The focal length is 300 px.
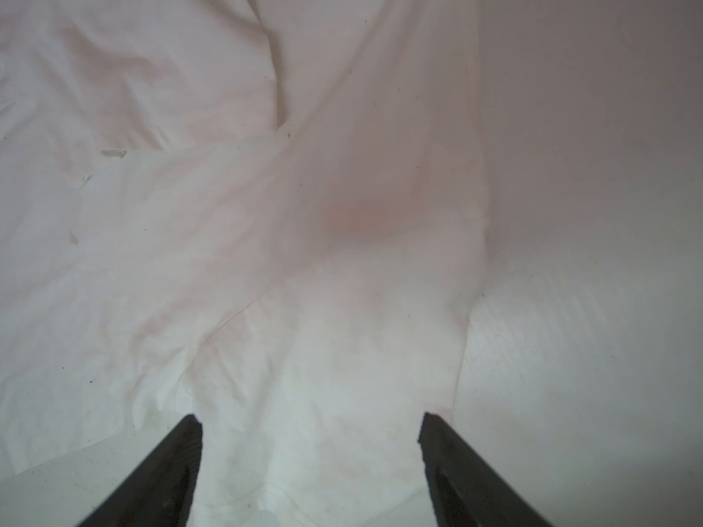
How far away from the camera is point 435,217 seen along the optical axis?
0.532ft

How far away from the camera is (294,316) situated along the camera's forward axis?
177mm

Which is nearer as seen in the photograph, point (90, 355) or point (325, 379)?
point (325, 379)

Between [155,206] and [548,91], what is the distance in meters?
0.224

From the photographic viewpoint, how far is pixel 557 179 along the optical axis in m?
0.154

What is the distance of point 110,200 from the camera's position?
0.182 meters

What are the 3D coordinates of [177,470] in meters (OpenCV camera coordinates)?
(-0.045, 0.050, 0.070)

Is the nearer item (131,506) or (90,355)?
(131,506)

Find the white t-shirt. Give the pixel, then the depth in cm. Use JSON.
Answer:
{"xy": [86, 273], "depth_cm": 19.2}

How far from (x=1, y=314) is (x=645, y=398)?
432mm

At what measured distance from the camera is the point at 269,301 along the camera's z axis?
17.8 cm

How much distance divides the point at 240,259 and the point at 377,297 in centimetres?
8.6

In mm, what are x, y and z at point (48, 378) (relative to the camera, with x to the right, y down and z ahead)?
(-247, 89, 209)

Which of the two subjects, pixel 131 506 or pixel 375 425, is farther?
pixel 375 425

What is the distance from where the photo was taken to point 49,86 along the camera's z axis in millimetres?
177

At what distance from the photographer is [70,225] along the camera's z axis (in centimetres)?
18.8

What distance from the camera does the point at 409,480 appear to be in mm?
182

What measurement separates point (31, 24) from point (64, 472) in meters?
0.327
